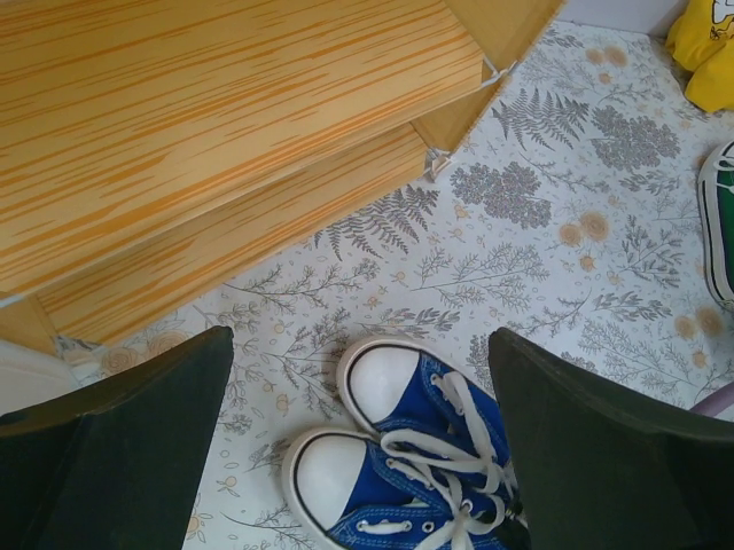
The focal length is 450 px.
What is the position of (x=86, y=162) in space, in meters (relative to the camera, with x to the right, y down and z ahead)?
(-0.172, -0.073, 0.268)

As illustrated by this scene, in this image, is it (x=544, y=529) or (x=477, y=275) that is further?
(x=477, y=275)

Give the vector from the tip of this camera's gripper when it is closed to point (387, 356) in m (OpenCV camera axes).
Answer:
(0.019, 0.044, 0.223)

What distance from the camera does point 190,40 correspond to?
0.31m

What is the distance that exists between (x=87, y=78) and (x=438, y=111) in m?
0.30

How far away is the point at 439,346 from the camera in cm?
44.8

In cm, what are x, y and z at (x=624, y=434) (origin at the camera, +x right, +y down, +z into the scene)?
(3.9, 2.3, 6.7)

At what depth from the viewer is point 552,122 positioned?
58.3cm

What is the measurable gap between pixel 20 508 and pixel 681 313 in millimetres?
636

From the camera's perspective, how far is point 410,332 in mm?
445

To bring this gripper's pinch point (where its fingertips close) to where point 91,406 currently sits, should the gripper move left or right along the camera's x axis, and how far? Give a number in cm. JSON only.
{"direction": "left", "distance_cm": 4.9}

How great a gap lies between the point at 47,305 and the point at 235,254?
15.4cm

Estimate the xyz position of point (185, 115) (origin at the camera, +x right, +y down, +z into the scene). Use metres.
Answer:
(-0.121, -0.111, 0.292)

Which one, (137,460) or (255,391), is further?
(255,391)

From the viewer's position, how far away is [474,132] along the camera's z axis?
0.55 meters

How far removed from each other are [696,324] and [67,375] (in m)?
0.65

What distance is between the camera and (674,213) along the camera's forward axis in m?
0.58

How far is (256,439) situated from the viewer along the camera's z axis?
0.38m

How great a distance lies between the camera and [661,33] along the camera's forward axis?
690 millimetres

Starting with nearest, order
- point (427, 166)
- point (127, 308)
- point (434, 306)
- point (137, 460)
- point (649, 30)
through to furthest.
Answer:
point (137, 460) → point (127, 308) → point (434, 306) → point (427, 166) → point (649, 30)

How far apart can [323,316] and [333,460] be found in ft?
0.45

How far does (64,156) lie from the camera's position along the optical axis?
266 millimetres

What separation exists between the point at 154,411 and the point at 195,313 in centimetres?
32.2

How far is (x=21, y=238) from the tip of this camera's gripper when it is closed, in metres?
0.22

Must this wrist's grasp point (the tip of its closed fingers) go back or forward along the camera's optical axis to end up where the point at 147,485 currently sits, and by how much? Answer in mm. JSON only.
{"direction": "back", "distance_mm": 53}

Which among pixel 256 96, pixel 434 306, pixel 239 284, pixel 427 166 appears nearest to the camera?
pixel 256 96

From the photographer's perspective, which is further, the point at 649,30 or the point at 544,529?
the point at 649,30
